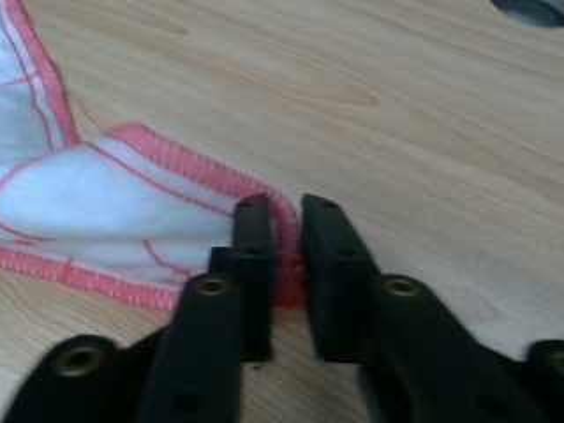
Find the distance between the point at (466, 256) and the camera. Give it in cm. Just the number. 13.6
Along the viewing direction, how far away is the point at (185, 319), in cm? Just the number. 6.3
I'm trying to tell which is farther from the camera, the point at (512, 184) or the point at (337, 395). point at (512, 184)
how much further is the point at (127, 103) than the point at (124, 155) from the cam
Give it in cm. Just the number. 5.7
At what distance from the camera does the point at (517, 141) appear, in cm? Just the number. 15.9
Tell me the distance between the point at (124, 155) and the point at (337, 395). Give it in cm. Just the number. 9.4
